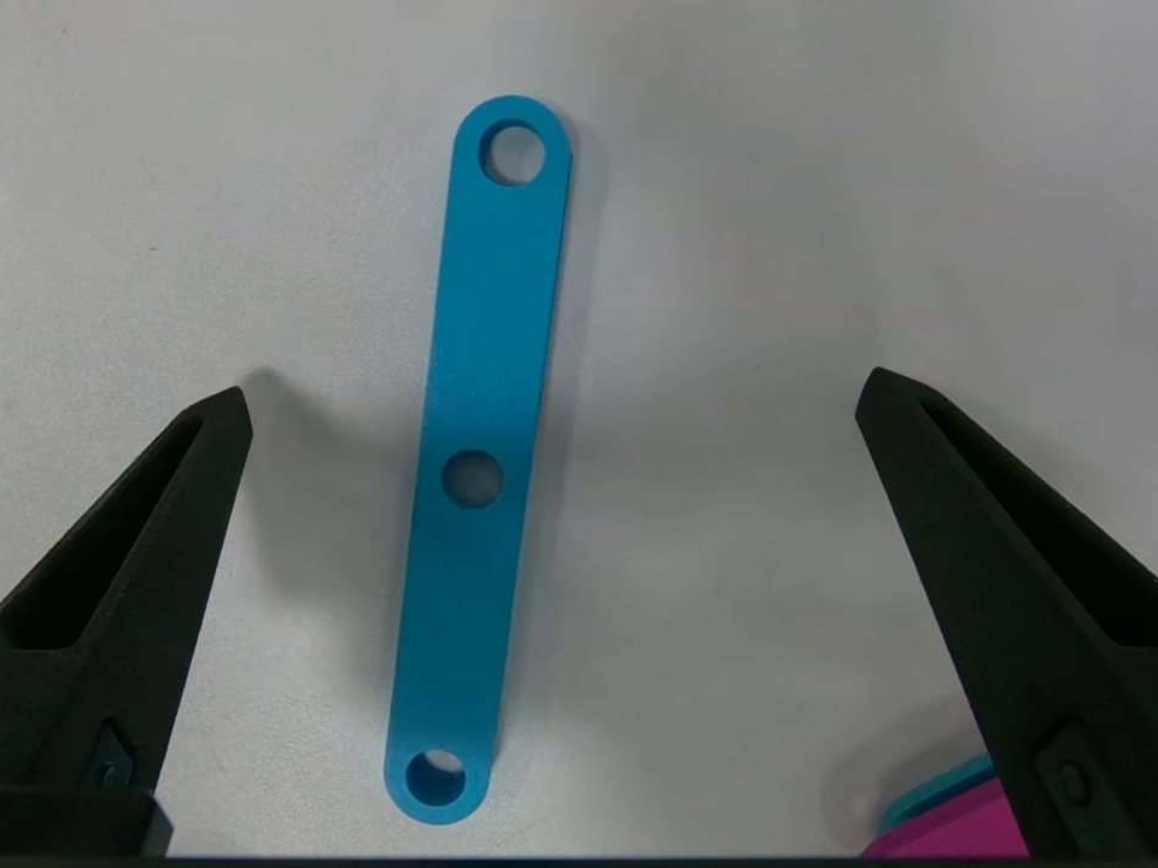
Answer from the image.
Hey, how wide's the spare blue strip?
~1.8 centimetres.
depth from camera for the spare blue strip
~13.0 centimetres.
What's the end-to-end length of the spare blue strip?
~11.8 centimetres.
